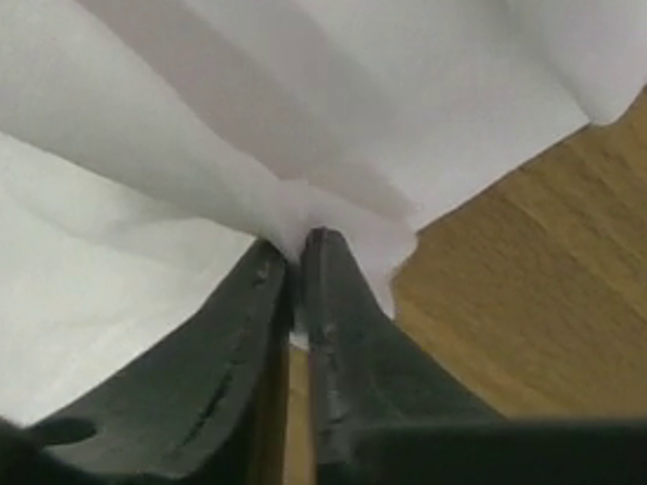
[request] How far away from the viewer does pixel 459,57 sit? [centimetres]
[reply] ~15.5 centimetres
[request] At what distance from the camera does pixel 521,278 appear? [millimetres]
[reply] ~198 millimetres
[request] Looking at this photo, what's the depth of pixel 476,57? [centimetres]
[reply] ~15.6 centimetres
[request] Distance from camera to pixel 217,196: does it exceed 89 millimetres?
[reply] yes
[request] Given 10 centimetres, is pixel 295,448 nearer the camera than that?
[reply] yes
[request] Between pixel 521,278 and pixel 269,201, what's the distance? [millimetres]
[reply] ~60 millimetres
